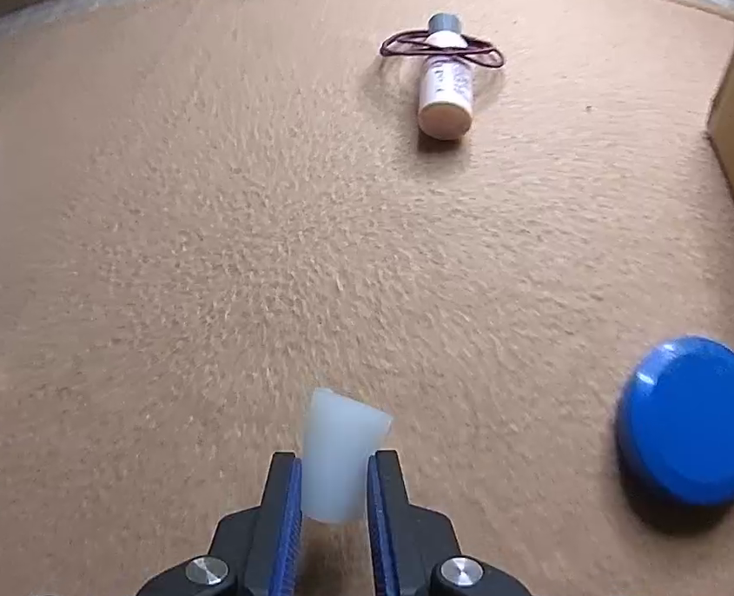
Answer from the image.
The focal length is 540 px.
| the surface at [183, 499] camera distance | 15 centimeters |
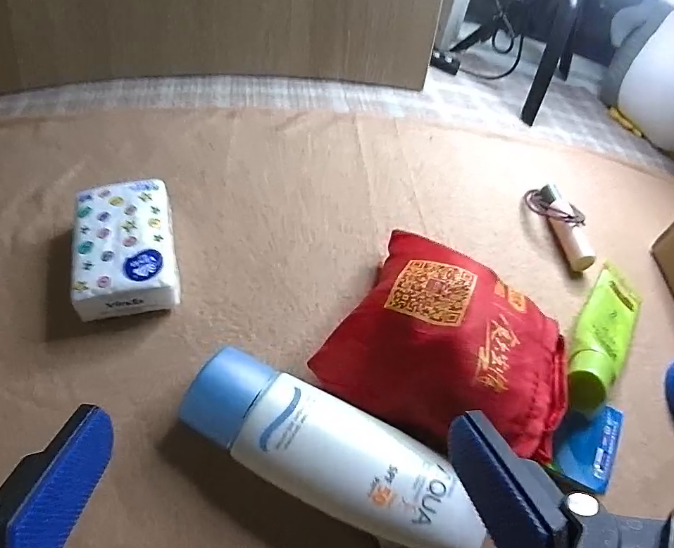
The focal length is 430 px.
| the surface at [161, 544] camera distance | 15 centimeters |
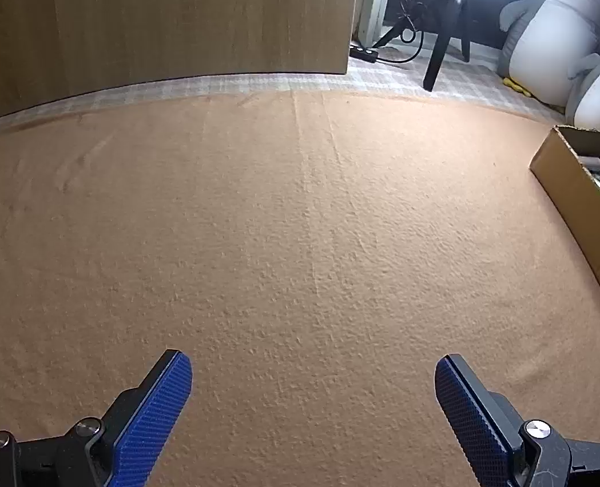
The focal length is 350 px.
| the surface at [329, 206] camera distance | 29 centimeters |
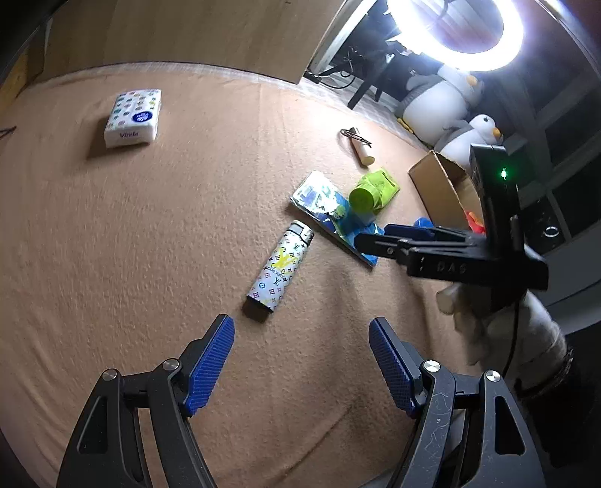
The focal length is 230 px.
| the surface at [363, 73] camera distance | 43 centimeters |
